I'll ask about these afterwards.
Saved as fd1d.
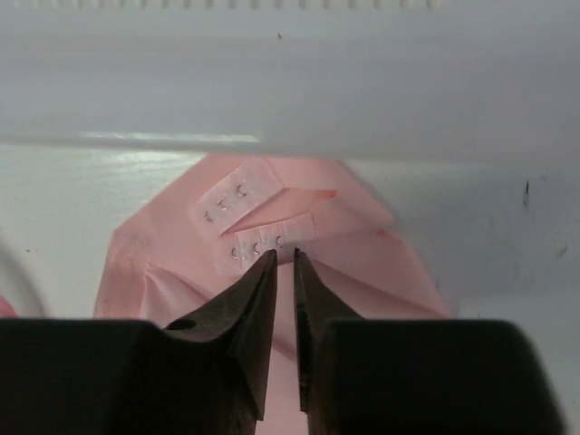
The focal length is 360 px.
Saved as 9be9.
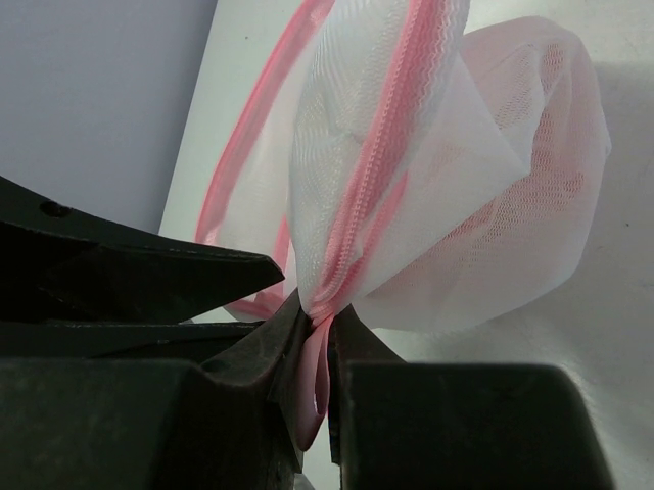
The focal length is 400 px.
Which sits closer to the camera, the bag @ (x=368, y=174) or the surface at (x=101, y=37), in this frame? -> bag @ (x=368, y=174)
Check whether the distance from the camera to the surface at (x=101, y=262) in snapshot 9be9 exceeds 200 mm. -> Nope.
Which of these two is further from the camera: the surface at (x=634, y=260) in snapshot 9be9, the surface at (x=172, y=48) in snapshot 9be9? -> surface at (x=172, y=48) in snapshot 9be9
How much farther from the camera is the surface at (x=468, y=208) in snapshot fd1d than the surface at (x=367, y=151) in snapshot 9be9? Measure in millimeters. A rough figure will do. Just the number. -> 40
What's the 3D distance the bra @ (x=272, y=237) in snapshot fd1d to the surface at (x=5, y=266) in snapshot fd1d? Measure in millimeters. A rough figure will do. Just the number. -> 145
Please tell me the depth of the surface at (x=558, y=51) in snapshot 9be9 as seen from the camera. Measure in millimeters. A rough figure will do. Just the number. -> 155
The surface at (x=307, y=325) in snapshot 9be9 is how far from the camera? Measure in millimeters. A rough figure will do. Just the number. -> 109
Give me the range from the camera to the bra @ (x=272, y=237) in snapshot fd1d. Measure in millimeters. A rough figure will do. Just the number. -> 155
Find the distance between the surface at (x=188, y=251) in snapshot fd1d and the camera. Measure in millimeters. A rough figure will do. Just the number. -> 163
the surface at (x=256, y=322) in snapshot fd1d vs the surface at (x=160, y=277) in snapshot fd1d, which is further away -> surface at (x=160, y=277) in snapshot fd1d
